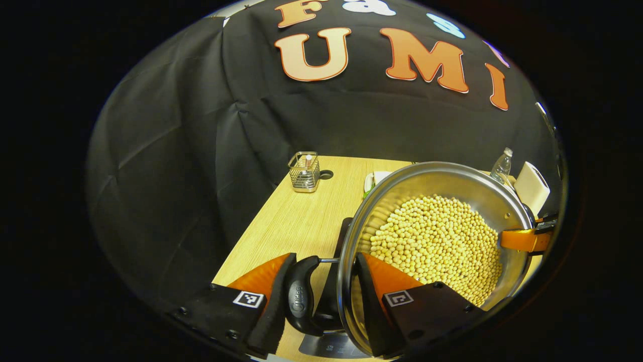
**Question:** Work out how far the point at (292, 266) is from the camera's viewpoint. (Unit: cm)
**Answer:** ~11.1 centimeters

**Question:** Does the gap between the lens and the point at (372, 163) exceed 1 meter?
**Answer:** nope

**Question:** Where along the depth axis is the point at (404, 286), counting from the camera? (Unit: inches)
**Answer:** ~2.7 inches

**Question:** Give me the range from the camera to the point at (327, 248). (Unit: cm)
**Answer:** ~32.4 centimeters

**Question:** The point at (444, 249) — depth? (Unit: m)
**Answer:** ~0.141 meters

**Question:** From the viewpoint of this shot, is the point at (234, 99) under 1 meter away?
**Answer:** yep

